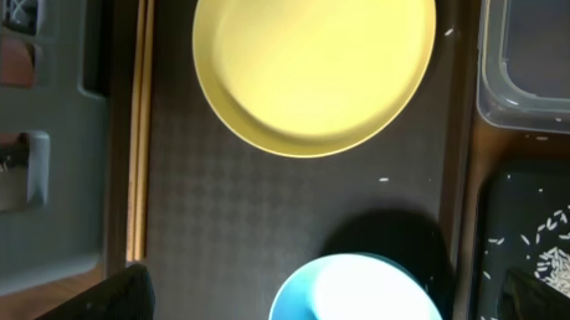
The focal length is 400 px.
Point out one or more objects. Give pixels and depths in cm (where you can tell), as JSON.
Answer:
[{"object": "blue bowl", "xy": [359, 319], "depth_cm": 29.3}, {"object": "clear tub", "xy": [498, 58]}]

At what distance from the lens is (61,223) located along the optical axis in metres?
0.356

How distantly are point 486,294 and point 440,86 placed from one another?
14.8 cm

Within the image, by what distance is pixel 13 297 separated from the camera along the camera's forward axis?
1.466 ft

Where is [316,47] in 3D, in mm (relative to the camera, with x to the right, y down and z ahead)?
(24, -86, 305)

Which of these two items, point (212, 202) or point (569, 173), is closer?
point (569, 173)

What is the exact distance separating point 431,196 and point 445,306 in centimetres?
7.8

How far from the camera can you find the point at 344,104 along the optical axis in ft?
0.976

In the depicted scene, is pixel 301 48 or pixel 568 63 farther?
pixel 301 48

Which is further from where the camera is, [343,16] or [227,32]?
[227,32]

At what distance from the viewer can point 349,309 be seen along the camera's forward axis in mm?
296

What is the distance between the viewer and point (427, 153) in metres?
0.276

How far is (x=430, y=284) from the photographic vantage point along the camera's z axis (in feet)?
0.916

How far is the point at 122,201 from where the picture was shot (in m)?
0.380

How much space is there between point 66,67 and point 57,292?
0.228 m

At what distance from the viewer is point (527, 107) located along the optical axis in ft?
0.551

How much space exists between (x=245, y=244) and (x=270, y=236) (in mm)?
24

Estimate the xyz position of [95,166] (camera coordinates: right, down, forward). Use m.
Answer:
(-0.170, 0.006, 0.378)
